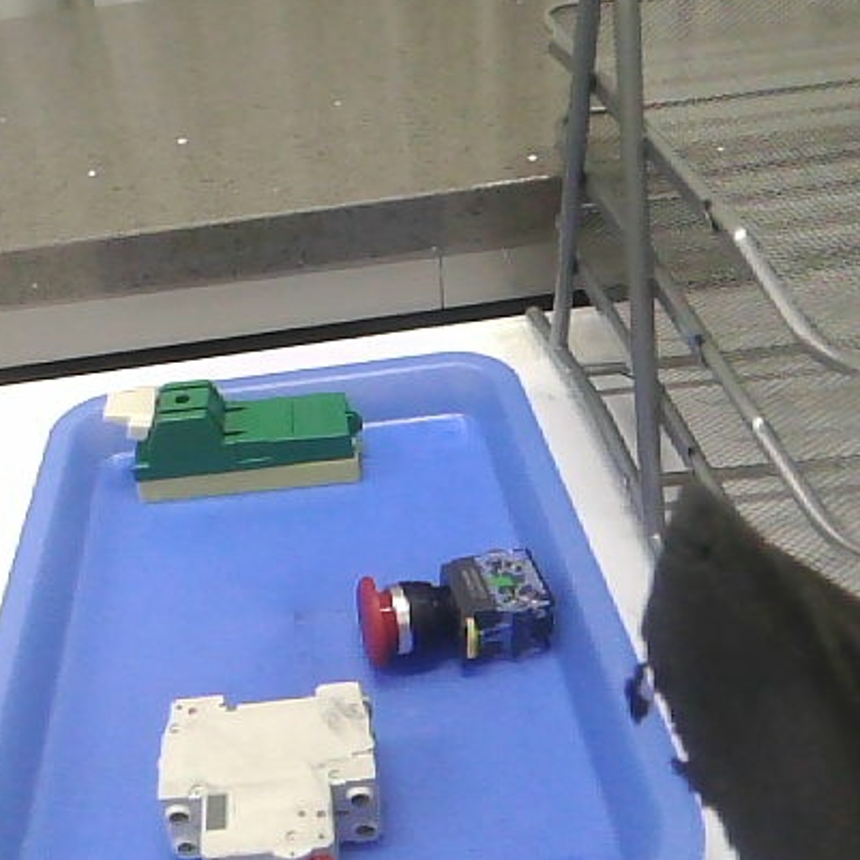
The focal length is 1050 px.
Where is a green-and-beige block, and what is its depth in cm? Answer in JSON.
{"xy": [245, 445], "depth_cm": 54.2}
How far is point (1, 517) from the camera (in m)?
0.569
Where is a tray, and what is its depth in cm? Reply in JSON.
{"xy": [86, 580], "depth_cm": 51.3}
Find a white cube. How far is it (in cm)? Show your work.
Pixel: (267, 781)
Endpoints: (162, 802), (375, 784)
Size in the image = sqrt((375 - 162)**2 + (802 - 784)**2) = 214 px
Actual size ~ 7.3 cm
Depth = focal length * actual size / size in the image = 1050 * 7.3 / 214 = 35.8 cm
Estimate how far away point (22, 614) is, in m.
0.460
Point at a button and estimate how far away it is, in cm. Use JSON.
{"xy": [460, 610], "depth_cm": 42.7}
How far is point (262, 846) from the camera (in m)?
0.343
